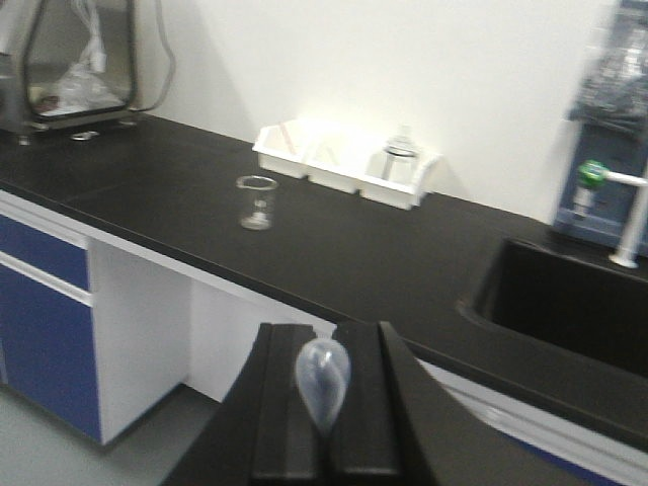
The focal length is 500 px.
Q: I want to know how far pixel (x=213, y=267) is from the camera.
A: 2.9 ft from the camera.
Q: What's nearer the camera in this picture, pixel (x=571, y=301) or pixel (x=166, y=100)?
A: Pixel (x=571, y=301) is nearer the lens.
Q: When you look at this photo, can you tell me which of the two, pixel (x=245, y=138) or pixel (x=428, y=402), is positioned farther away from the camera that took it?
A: That's pixel (x=245, y=138).
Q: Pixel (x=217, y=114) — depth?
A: The camera is 5.5 ft from pixel (x=217, y=114).
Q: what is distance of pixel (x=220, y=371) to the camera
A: Close to 4.9 ft.
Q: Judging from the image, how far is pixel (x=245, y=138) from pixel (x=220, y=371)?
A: It comes to 2.4 ft.
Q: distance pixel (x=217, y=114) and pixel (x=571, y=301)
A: approx 3.9 ft
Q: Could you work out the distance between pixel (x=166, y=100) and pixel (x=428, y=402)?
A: Around 6.0 ft.
